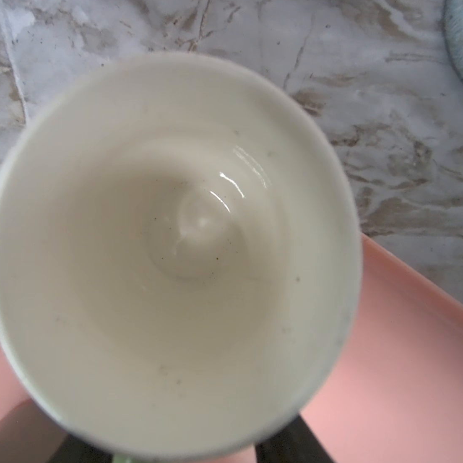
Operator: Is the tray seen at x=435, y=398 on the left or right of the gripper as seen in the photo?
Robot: It's right for the tray seen at x=435, y=398.
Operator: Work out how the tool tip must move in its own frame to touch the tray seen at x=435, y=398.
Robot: It's 13.8 centimeters to the right, 6.6 centimeters down and 3.5 centimeters forward.
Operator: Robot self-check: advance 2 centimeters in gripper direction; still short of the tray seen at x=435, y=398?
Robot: Yep.
